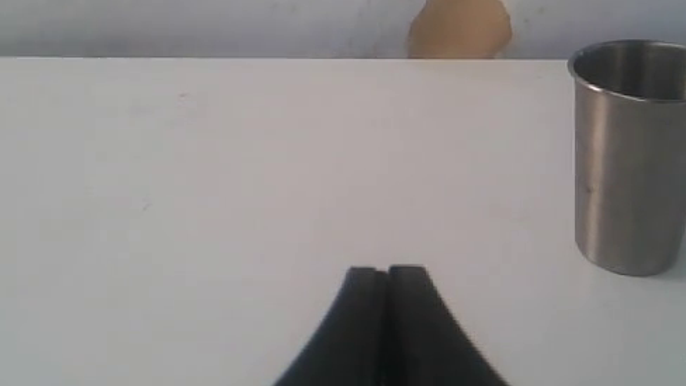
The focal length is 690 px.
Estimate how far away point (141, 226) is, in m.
0.478
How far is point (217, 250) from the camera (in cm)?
45.1
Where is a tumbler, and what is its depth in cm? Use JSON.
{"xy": [650, 157], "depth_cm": 37.0}
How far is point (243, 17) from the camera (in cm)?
77.5
